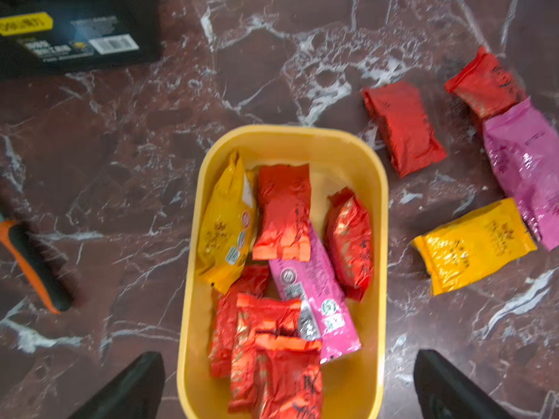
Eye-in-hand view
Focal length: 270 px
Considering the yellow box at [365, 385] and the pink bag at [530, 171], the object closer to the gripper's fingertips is the yellow box.
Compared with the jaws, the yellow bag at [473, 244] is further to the right in the image.
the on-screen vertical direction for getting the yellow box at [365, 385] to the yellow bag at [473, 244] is up
